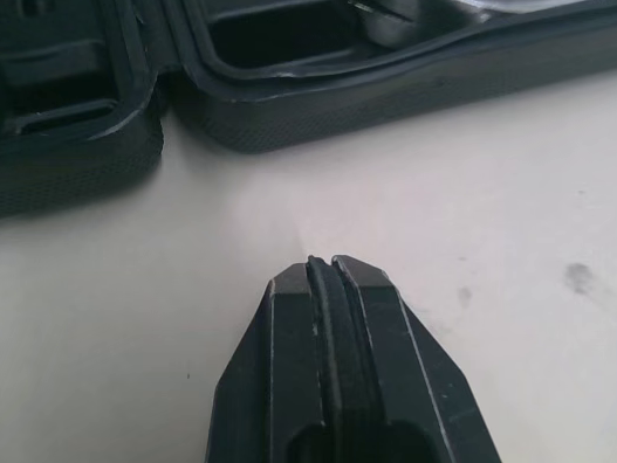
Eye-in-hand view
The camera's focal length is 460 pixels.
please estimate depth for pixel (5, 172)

Seen from the camera, pixel (5, 172) lies at a depth of 99 mm.

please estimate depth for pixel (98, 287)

Seen from the camera, pixel (98, 287) lies at a depth of 104 mm.

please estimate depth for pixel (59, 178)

Seen from the camera, pixel (59, 178) lies at a depth of 106 mm.

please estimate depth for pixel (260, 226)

Seen from the camera, pixel (260, 226) lies at a depth of 115 mm.

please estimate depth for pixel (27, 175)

Seen from the camera, pixel (27, 175) lies at a depth of 102 mm.

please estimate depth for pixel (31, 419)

Seen from the camera, pixel (31, 419) lies at a depth of 90 mm.

